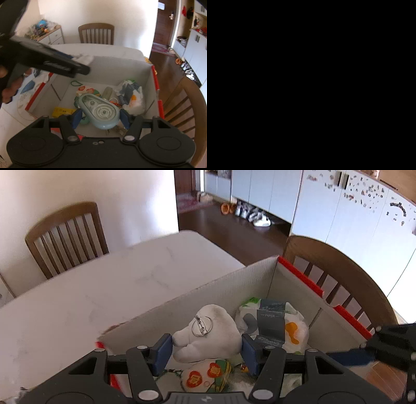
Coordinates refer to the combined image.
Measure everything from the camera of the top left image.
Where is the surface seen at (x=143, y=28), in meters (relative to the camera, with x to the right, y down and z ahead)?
(0.518, -0.740, 0.949)

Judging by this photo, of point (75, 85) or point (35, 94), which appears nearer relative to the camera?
point (35, 94)

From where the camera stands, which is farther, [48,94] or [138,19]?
[138,19]

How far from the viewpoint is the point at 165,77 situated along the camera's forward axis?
142.9 cm

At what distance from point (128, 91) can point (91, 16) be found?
117.0 centimetres

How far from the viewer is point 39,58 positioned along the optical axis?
79 mm

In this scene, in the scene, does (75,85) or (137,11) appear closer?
(75,85)

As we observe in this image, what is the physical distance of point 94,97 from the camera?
0.151 m

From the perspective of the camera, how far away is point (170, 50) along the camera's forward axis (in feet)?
6.583

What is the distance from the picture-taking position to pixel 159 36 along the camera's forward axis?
2148 millimetres

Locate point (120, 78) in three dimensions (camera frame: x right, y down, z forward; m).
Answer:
(0.059, -0.031, 0.306)

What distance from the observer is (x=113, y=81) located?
1.045 feet

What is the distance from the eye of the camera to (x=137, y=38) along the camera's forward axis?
107.1 cm

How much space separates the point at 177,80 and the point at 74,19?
6.504ft

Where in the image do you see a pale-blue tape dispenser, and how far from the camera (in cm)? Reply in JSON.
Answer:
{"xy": [100, 110], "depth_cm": 13.6}

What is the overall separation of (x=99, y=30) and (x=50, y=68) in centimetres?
118.6

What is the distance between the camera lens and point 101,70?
29.9 centimetres

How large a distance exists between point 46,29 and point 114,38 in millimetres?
924
